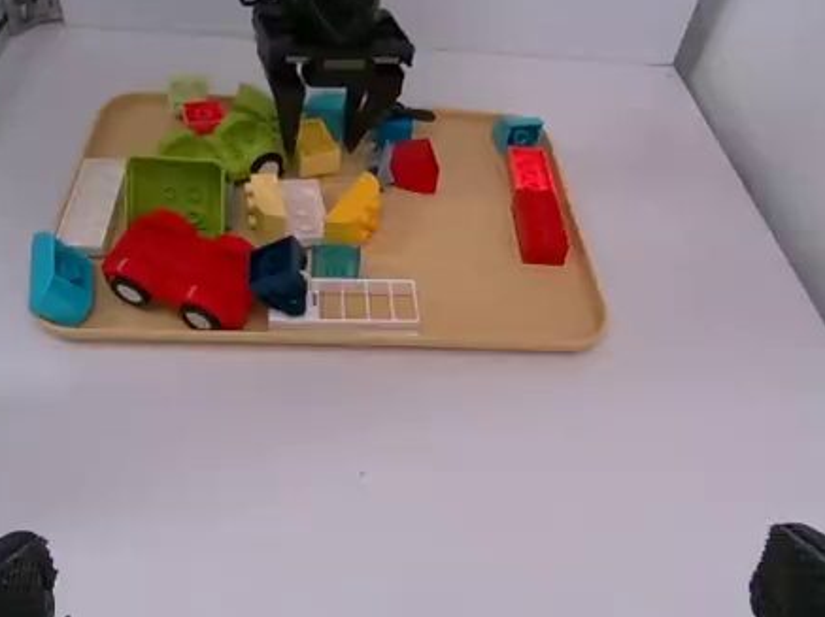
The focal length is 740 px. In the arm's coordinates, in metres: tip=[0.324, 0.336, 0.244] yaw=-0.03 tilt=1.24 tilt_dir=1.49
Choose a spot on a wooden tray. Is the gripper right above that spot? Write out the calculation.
Wooden tray: pixel (484, 300)
Going straight down, the gripper lands: below the picture
Error right in the picture ≈ 0.089 m
Error up in the picture ≈ 0.323 m
Picture right, in the arm's axes = (cos(yaw), sin(yaw)) = (cos(-0.03), sin(-0.03)) = (1.000, -0.030)
Picture up, in the arm's axes = (-sin(yaw), cos(yaw)) = (0.030, 1.000)
Move = error right * picture right + error up * picture up = 0.089 * (1.000, -0.030) + 0.323 * (0.030, 1.000) = (0.099, 0.320) m
New position = tip + move = (0.324, 0.336) + (0.099, 0.320) = (0.423, 0.656) m
Distance to move = sqrt(0.099^2 + 0.320^2) = 0.335 m
Lined up (within 0.02 m)? 0.335 >= 0.02, so no
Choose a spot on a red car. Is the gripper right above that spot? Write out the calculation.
Red car: pixel (161, 261)
Going straight down, the gripper lands: below the picture
Error right in the picture ≈ -0.123 m
Error up in the picture ≈ 0.298 m
Picture right, in the arm's axes = (cos(yaw), sin(yaw)) = (cos(-0.03), sin(-0.03)) = (1.000, -0.030)
Picture up, in the arm's axes = (-sin(yaw), cos(yaw)) = (0.030, 1.000)
Move = error right * picture right + error up * picture up = -0.123 * (1.000, -0.030) + 0.298 * (0.030, 1.000) = (-0.114, 0.302) m
New position = tip + move = (0.324, 0.336) + (-0.114, 0.302) = (0.210, 0.638) m
Distance to move = sqrt((-0.114)^2 + 0.302^2) = 0.323 m
Lined up (within 0.02 m)? 0.323 >= 0.02, so no
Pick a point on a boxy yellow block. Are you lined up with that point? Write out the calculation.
Boxy yellow block: pixel (353, 219)
Going straight down, the gripper lands: below the picture
Error right in the picture ≈ -0.006 m
Error up in the picture ≈ 0.360 m
Picture right, in the arm's axes = (cos(yaw), sin(yaw)) = (cos(-0.03), sin(-0.03)) = (1.000, -0.030)
Picture up, in the arm's axes = (-sin(yaw), cos(yaw)) = (0.030, 1.000)
Move = error right * picture right + error up * picture up = -0.006 * (1.000, -0.030) + 0.360 * (0.030, 1.000) = (0.005, 0.360) m
New position = tip + move = (0.324, 0.336) + (0.005, 0.360) = (0.329, 0.696) m
Distance to move = sqrt(0.005^2 + 0.360^2) = 0.360 m
Lined up (within 0.02 m)? 0.360 >= 0.02, so no
